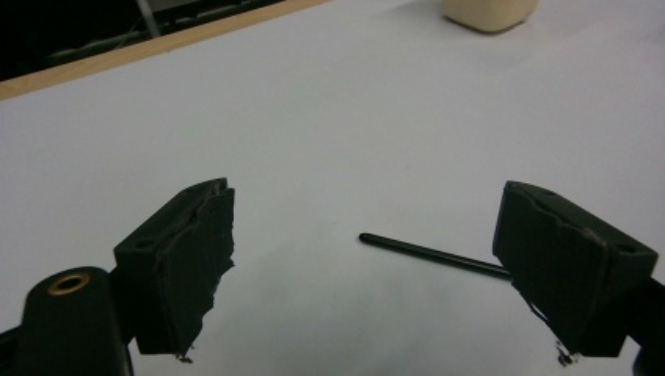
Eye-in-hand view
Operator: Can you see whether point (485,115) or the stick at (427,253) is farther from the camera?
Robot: point (485,115)
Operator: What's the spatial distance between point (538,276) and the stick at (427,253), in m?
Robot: approximately 0.10 meters
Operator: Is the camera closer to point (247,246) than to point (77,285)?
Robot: nope
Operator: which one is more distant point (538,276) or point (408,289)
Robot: point (408,289)
